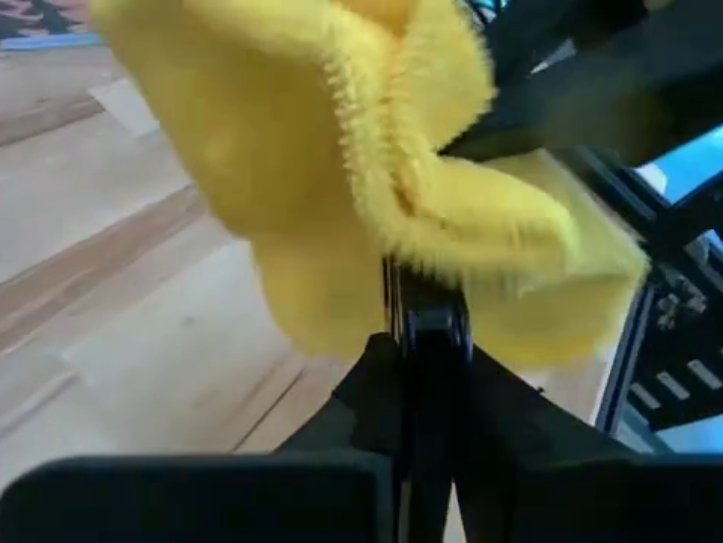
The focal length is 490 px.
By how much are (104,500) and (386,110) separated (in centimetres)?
7.2

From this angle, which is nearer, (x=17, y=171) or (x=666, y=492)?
(x=666, y=492)

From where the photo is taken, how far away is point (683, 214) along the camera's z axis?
1.663 ft

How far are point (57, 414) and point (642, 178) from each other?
582mm

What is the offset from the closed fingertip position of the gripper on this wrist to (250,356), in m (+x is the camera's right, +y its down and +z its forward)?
(-0.075, 0.027, 0.162)

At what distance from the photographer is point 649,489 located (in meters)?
0.036

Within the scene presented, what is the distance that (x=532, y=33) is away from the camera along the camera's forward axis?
0.110 m

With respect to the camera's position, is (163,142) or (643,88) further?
(163,142)

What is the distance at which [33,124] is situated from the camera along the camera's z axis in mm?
286

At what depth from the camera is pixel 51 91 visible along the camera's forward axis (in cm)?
30.3

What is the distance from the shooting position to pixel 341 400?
73 mm

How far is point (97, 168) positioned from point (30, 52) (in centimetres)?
9.5

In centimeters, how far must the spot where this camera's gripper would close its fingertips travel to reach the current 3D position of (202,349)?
18.3

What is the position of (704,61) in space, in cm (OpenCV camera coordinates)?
(7.4, -4.5, 10.2)

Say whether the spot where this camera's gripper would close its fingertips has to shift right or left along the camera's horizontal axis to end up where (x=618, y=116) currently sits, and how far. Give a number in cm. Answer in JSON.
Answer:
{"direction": "right", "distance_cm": 4.5}

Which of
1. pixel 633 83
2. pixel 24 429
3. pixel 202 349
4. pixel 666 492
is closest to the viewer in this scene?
pixel 666 492

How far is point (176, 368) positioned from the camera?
251mm

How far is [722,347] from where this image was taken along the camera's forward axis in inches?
21.35

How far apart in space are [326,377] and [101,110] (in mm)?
218

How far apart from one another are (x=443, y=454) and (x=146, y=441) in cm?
18.7

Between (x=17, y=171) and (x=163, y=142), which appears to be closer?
(x=17, y=171)

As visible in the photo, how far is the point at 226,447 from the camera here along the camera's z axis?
0.792ft

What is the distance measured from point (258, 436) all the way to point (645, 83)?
22.5cm

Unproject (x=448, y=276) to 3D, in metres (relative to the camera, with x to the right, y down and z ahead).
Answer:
(0.016, 0.001, 0.091)

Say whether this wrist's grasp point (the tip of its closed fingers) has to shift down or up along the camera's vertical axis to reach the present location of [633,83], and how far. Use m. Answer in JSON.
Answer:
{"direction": "up", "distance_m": 0.061}

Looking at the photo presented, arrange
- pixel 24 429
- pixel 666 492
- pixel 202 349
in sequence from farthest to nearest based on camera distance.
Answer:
1. pixel 202 349
2. pixel 24 429
3. pixel 666 492

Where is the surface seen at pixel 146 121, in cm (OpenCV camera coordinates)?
(-14.0, -9.8, 32.2)
